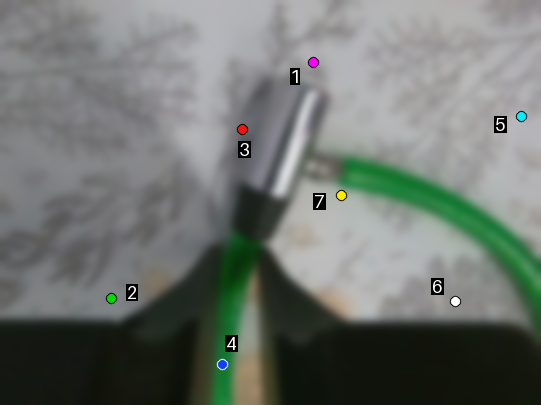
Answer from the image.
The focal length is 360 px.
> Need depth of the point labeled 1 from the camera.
5.6 inches
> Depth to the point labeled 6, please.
7.0 inches
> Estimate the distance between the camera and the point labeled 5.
6.5 inches
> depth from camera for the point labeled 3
5.6 inches
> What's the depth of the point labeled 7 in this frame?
6.1 inches
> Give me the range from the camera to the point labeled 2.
5.7 inches
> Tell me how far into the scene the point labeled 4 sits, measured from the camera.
5.9 inches
